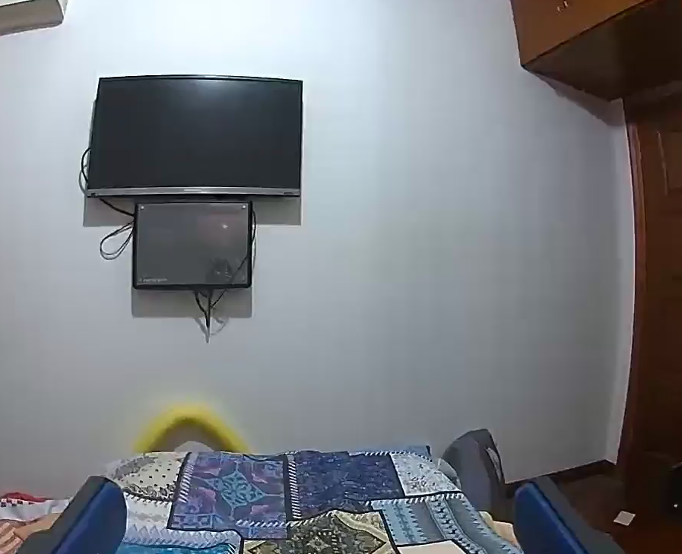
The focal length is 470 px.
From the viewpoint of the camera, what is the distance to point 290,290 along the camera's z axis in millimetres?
1633

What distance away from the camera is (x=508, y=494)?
191.9 cm

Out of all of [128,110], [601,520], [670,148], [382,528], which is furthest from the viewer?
[670,148]

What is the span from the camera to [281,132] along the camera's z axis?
1.565 meters

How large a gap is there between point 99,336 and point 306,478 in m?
0.982

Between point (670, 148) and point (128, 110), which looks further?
point (670, 148)

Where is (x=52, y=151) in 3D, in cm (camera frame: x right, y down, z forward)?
(-100.0, -48.2, 139.1)

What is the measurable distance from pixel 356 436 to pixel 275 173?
1.003 m

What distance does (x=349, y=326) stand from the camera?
169.4 cm

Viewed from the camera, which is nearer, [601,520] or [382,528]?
[382,528]

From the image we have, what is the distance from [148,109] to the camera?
1.428 m

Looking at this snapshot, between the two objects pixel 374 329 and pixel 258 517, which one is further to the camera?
pixel 374 329

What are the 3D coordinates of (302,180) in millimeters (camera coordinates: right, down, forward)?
(-136, -348, 1655)

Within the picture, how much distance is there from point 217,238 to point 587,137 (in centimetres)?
186.2

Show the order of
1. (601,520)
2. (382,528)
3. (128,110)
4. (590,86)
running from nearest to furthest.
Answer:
(382,528) < (128,110) < (601,520) < (590,86)

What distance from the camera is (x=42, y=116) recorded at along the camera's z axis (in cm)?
137.7

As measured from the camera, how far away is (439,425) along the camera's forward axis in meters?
1.805

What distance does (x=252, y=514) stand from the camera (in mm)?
706

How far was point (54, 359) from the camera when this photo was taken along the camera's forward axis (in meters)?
1.374

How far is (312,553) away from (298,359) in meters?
1.049

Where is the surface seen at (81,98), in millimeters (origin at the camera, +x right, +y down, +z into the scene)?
(-914, -683, 1423)

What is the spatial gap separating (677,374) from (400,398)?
1360 mm

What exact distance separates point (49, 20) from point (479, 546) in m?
2.102
